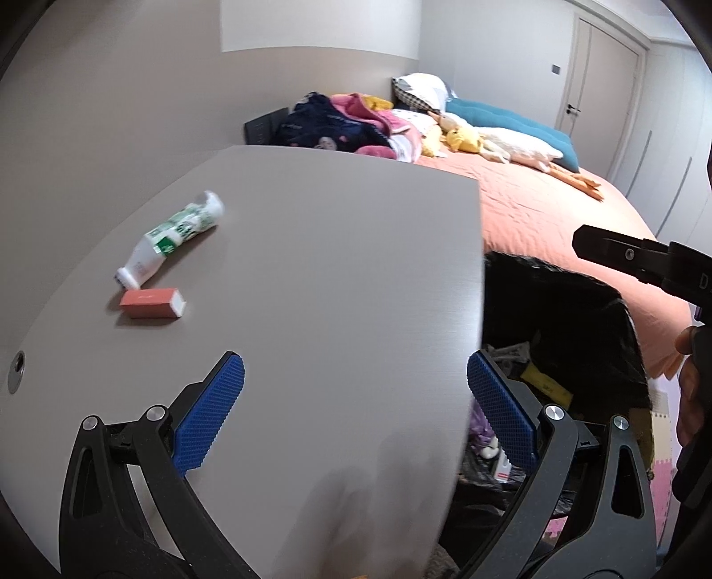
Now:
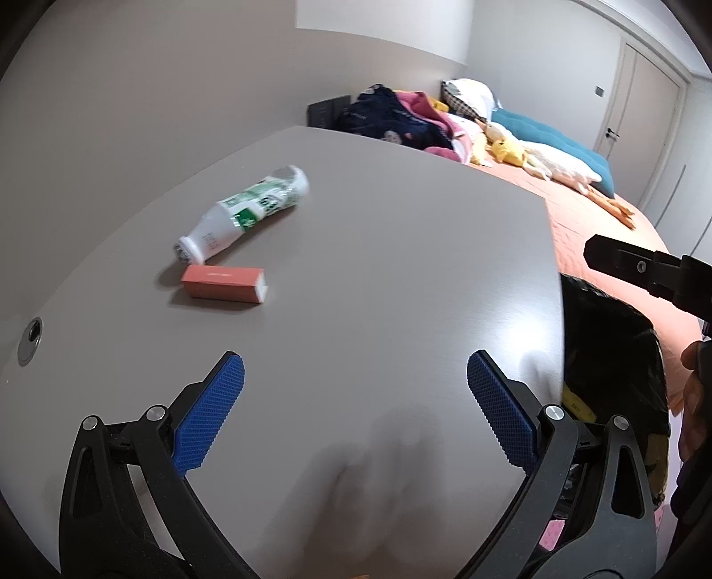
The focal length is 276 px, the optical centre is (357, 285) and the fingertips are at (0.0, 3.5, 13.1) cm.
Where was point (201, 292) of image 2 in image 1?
[136, 313]
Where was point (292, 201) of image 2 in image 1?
[208, 224]
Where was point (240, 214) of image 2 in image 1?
[161, 242]
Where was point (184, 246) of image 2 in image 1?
[121, 275]
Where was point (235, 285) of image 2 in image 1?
[156, 303]
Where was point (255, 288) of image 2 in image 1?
[170, 304]
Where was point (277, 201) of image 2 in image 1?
[192, 226]
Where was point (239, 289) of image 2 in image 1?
[160, 307]
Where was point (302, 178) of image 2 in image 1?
[215, 201]
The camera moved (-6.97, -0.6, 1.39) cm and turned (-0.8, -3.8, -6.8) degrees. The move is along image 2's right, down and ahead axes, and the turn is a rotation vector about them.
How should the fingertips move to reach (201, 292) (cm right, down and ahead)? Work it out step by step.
Match in image 1: (136, 313)
Lens distortion: too large to triangulate
Estimated depth ~ 18.9 cm
Right of the camera ~ -12.1 cm
Down from the camera ~ 0.6 cm
From the fingertips = (right, down, depth) - fingertips = (-12.1, 0.6, 18.9) - (0.0, 3.5, 13.1) = (-12.1, -2.9, 5.8) cm
If I closed now, would that point be between the fingertips? no
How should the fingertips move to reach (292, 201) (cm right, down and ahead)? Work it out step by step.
Match in image 1: (208, 224)
Lens distortion: too large to triangulate
Estimated depth ~ 25.4 cm
Right of the camera ~ -6.4 cm
Down from the camera ~ -8.1 cm
From the fingertips = (right, down, depth) - fingertips = (-6.4, -8.1, 25.4) - (0.0, 3.5, 13.1) = (-6.4, -11.6, 12.3) cm
If I closed now, would that point be between the fingertips? no
